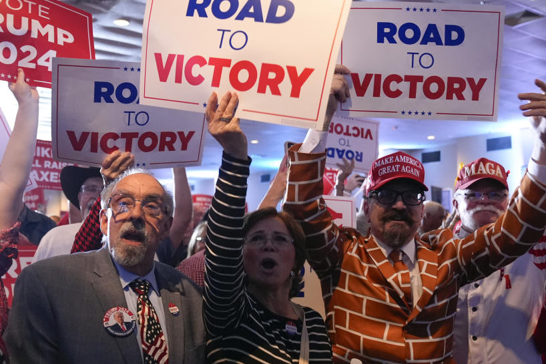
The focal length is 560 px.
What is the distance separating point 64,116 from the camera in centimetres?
256

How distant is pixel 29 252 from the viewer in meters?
3.52

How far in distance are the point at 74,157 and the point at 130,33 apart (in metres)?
6.26

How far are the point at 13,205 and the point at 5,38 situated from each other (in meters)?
0.88

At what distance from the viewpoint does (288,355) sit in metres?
1.89

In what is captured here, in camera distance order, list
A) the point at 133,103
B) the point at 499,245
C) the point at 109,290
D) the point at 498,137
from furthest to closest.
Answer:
the point at 498,137 → the point at 133,103 → the point at 499,245 → the point at 109,290

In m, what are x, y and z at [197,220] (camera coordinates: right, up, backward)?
(-0.93, -0.47, -6.91)

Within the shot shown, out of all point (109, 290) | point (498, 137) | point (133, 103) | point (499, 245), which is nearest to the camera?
point (109, 290)

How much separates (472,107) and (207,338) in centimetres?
149

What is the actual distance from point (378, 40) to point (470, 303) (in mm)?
1237

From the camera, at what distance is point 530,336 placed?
8.05 ft

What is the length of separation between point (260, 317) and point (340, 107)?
0.98 m

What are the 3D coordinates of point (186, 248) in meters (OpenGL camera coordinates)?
(-0.83, -0.64, -5.39)

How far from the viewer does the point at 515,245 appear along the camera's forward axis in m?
2.11

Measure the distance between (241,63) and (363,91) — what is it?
2.51ft

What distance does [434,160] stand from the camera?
18.7 meters

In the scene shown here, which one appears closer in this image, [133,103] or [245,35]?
[245,35]

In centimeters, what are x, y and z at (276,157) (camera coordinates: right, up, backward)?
(11, 88, -2069)

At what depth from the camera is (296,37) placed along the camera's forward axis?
190 cm

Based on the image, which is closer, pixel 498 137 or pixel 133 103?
pixel 133 103

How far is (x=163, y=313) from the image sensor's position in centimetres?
185

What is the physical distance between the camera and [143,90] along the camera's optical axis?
1.98m

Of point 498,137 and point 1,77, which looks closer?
point 1,77
